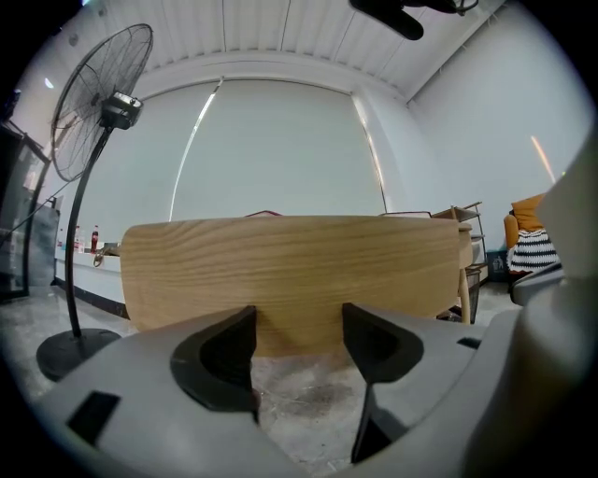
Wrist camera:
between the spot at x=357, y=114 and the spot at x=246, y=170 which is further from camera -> spot at x=357, y=114
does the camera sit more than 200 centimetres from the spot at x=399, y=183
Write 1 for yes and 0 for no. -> 0
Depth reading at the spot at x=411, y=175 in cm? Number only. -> 105.7
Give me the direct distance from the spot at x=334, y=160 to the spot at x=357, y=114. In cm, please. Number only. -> 99.7
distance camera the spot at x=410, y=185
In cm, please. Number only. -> 102.4
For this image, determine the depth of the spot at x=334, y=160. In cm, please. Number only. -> 111.5
